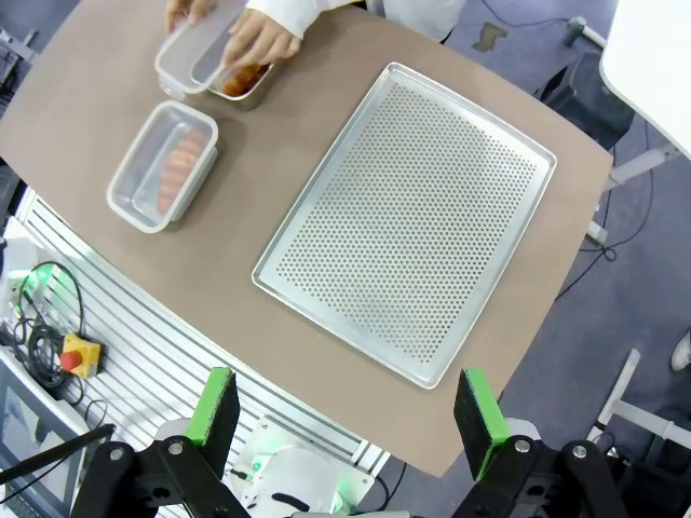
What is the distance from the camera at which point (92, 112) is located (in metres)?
0.60

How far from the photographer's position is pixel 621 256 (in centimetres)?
138.4

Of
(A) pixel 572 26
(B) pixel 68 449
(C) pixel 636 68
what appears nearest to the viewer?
(B) pixel 68 449

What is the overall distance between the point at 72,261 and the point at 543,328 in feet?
5.10

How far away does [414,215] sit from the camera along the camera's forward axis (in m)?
0.55

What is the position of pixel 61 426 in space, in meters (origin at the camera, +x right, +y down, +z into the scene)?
(-0.641, 0.363, 0.661)

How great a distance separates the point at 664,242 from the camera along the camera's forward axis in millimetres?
1369

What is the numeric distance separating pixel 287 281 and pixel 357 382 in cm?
17.6

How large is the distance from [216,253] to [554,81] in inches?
55.76

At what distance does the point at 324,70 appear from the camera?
0.58 m

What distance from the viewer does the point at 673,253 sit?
136.2 centimetres

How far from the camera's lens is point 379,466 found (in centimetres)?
66.3

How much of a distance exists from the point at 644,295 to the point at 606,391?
45.1 cm

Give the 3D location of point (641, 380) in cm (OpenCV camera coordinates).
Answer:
(131.6, 51.1, 133.8)

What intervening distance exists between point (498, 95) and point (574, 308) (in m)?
1.16

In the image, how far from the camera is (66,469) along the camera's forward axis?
2.024ft

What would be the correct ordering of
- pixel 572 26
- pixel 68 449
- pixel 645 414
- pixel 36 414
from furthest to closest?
pixel 572 26 > pixel 645 414 > pixel 36 414 > pixel 68 449

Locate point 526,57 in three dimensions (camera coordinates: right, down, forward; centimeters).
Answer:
(79.9, -92.2, 144.3)

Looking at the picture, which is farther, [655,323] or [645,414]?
[655,323]

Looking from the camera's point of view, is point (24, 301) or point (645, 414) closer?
point (24, 301)

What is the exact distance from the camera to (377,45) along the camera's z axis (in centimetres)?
57.6

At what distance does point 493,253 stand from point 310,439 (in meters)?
0.46

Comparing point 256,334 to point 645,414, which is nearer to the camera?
point 256,334
